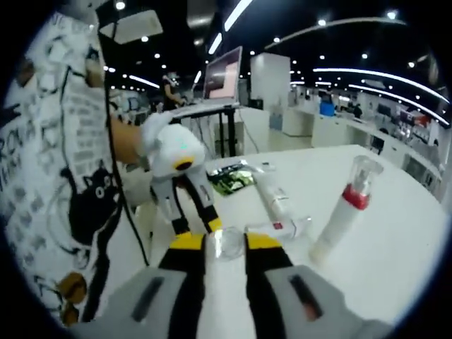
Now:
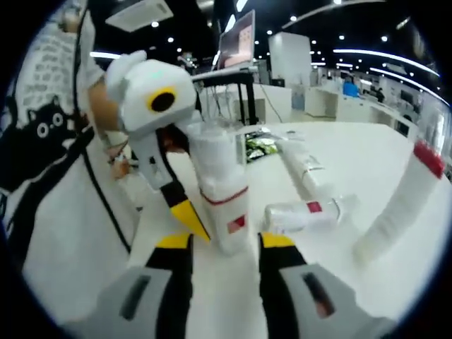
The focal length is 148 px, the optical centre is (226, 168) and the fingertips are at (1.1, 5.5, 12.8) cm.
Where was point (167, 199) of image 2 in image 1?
[175, 228]
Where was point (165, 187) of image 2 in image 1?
[175, 220]
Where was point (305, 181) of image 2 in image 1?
[273, 207]
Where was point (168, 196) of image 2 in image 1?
[176, 227]
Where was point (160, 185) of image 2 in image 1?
[172, 218]
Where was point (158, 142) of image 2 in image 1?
[173, 186]
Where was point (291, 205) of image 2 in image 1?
[261, 225]
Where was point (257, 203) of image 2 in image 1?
[237, 224]
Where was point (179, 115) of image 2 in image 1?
[190, 170]
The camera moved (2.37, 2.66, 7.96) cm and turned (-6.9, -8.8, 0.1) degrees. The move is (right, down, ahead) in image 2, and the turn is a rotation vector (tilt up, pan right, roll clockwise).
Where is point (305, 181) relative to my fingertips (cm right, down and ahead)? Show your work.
Same point in image 1: (273, 207)
Lens distortion: small
Corrected for the turn = (273, 207) rotated by (6.9, 8.8, -0.1) degrees = (298, 190)
Disparity in y = 190 − 181 = 9 px, too small to triangulate
Depth ≈ 18.4 cm
Right of the camera ≈ 11.0 cm
Down from the camera ≈ 1.8 cm
From the fingertips = (right, down, depth) − fingertips = (11.0, 1.8, 18.4) − (1.1, 5.5, 12.8) = (9.9, -3.7, 5.6) cm
Would closing now pinch that exact spot? no
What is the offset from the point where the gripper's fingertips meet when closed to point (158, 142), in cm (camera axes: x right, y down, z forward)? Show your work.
Same point in image 1: (173, 186)
Lens distortion: small
Corrected for the turn = (173, 186) rotated by (6.9, 8.8, -0.1) degrees = (198, 168)
Disparity in x = 198 − 158 = 40 px
Pixels from centre = 198 − 226 = -28 px
Depth = (focal length × move right − pixels from centre × move ahead) ÷ disparity = (148 × 2.37 − (-28) × 7.96) ÷ 40 = (350.76 − (-222.88)) ÷ 40 = 573.64 ÷ 40 = 14.3 cm
Right of the camera ≈ -7.1 cm
Down from the camera ≈ -2.8 cm
From the fingertips = (right, down, depth) − fingertips = (-7.1, -2.8, 14.3) − (1.1, 5.5, 12.8) = (-8.2, -8.3, 1.5) cm
Would closing now pinch that exact spot? no
